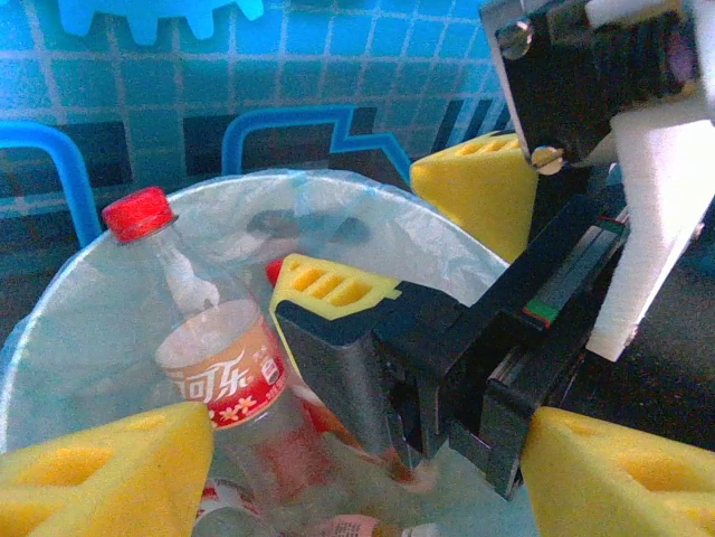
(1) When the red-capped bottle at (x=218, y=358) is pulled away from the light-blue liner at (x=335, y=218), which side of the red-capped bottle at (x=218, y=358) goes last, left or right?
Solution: Right
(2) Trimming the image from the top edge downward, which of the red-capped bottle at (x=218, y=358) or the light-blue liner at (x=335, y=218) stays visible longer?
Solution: The red-capped bottle
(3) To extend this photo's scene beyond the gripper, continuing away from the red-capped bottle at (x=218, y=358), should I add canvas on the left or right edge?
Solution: Right
